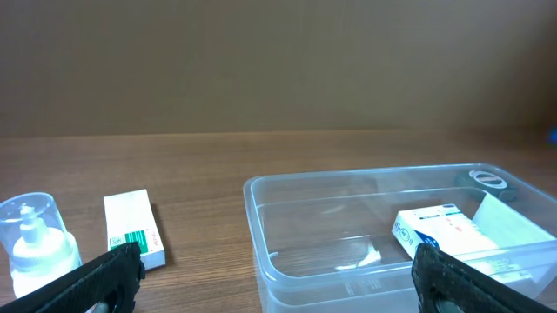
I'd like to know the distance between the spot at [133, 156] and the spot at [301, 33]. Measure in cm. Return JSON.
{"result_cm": 39.3}
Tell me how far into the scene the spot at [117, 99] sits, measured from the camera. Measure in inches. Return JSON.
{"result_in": 21.3}
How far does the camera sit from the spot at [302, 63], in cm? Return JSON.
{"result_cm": 58.4}
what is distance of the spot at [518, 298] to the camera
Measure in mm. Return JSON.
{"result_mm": 60}
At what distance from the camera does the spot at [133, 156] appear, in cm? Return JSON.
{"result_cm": 50.4}
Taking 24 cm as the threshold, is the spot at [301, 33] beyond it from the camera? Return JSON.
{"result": true}
